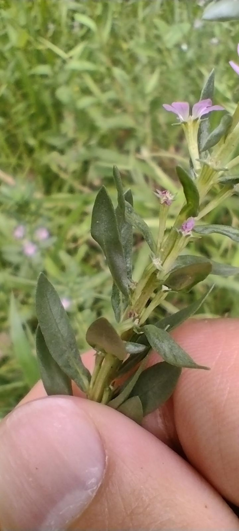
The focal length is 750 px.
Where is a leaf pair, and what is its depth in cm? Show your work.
Location: (57, 343)
Opposite edges: (41, 273), (68, 393)
Apparent size = √((68 - 41)² + (393 - 273)²) = 123 px
Actual size ≈ 1.8 cm
Depth = focal length × actual size / apparent size = 750 × 1.8 / 123 = 11.0 cm
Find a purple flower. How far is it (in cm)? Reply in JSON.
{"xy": [195, 110], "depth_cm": 9.9}
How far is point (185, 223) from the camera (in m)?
0.10
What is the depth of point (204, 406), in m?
0.14
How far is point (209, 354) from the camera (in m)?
0.14
